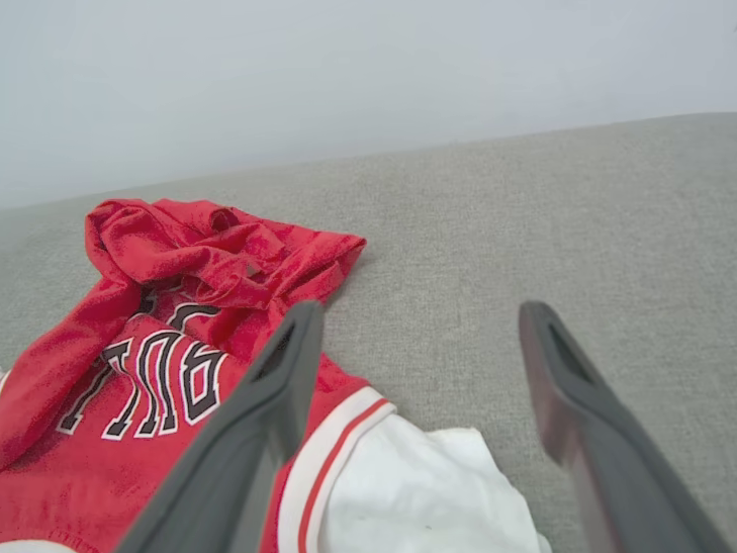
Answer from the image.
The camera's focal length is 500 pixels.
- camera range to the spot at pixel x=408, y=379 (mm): 257
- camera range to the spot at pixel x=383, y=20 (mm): 559
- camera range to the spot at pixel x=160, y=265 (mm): 302
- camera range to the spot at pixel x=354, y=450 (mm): 200
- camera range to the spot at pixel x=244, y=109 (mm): 646
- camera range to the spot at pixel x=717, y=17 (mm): 510
